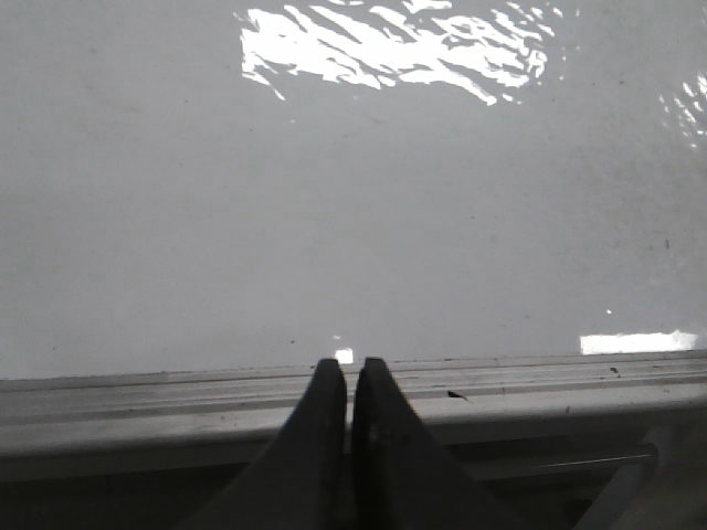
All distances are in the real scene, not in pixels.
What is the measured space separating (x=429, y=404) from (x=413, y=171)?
0.253 feet

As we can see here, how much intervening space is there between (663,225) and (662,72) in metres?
0.061

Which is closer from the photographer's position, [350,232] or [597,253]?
[350,232]

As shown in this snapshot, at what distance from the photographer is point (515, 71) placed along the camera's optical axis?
0.199 meters

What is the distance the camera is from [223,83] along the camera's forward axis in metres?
0.172

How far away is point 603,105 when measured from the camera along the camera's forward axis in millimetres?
208

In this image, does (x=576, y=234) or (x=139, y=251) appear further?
(x=576, y=234)

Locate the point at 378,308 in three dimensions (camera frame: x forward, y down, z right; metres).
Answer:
(0.179, 0.022, 0.008)

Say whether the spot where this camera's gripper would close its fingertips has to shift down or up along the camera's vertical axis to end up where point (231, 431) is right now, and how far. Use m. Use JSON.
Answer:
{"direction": "down", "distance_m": 0.019}

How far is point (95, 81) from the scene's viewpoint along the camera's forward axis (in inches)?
6.41

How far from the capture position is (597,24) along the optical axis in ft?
0.690

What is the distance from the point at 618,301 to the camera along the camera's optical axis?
201 mm

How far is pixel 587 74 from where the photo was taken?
207 mm

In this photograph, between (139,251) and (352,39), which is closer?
(139,251)

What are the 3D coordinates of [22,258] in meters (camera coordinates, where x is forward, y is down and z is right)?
(0.153, 0.004, -0.092)

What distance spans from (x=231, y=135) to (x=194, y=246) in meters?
0.037

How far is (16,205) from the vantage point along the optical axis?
0.505ft

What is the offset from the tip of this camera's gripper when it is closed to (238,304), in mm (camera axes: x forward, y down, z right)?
(50, -14, -35)

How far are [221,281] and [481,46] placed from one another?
123 millimetres

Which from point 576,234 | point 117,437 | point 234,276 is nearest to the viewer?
point 117,437

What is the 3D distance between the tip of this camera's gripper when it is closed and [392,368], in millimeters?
64

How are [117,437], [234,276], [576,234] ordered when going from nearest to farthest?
[117,437] → [234,276] → [576,234]

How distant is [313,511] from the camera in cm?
6.3

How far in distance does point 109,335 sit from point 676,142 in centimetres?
21.4

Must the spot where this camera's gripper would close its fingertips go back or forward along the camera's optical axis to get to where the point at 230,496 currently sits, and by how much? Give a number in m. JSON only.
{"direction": "back", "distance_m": 0.050}

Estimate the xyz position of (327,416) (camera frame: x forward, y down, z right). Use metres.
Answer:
(0.087, 0.028, -0.004)

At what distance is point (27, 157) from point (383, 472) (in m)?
0.139
